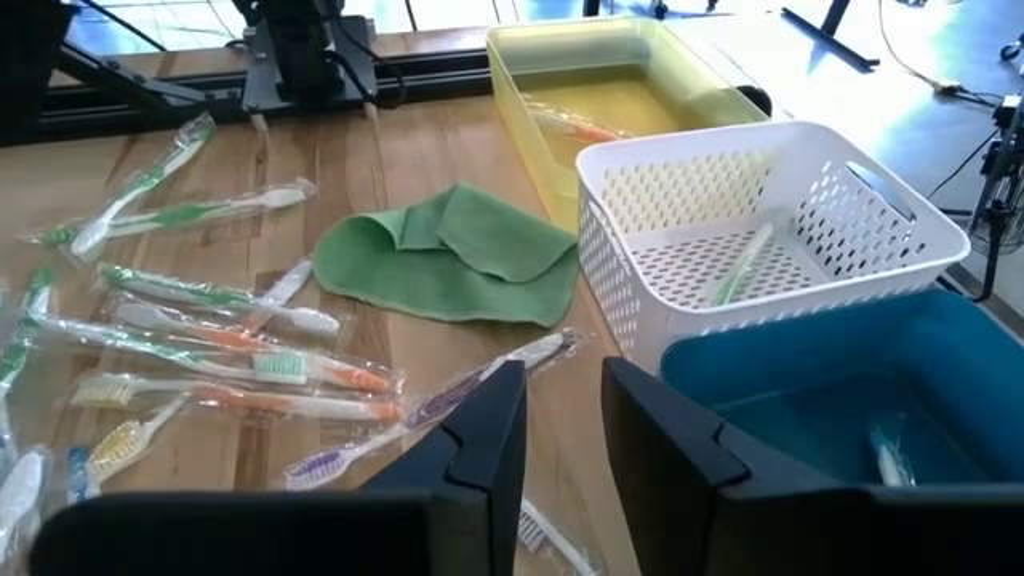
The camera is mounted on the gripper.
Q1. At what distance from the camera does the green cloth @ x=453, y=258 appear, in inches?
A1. 14.7 in

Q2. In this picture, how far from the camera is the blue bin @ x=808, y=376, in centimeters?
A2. 30.6 cm

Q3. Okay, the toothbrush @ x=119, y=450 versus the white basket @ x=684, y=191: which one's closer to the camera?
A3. The toothbrush

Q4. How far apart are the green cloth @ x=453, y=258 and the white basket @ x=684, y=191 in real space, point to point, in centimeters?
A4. 17.3 cm

